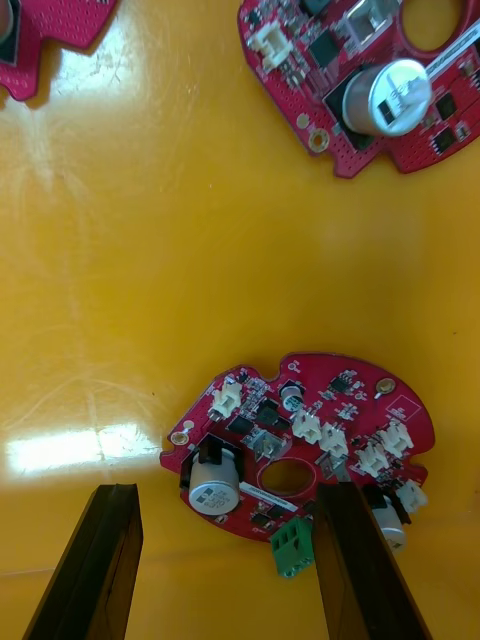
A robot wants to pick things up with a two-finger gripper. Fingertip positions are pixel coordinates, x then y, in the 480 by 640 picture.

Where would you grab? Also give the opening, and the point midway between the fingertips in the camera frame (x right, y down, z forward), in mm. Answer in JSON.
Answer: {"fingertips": [[270, 445], [348, 391]], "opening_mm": 32, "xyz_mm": [25, 35, 127]}

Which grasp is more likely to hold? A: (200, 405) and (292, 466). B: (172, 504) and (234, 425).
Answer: B

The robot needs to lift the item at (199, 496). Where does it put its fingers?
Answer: [[159, 449], [255, 499]]

